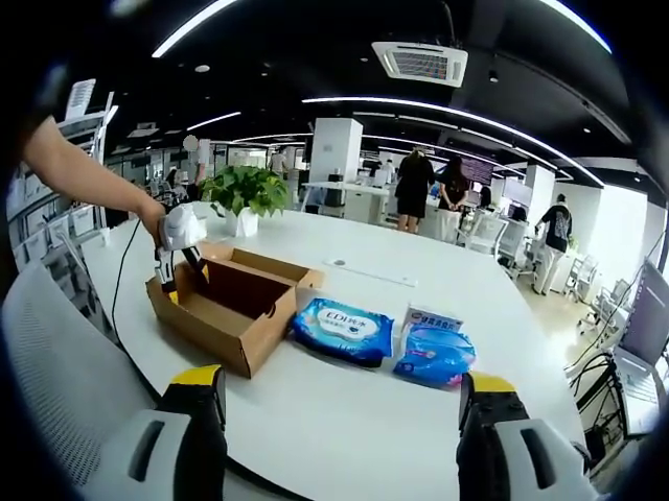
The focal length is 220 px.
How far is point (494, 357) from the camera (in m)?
0.364
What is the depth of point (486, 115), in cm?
299.9
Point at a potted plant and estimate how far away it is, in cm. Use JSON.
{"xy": [249, 192], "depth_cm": 75.6}
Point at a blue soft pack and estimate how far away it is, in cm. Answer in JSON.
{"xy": [351, 334], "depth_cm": 36.5}
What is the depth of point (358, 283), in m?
0.606
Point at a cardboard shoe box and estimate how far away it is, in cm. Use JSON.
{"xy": [235, 317], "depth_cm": 41.1}
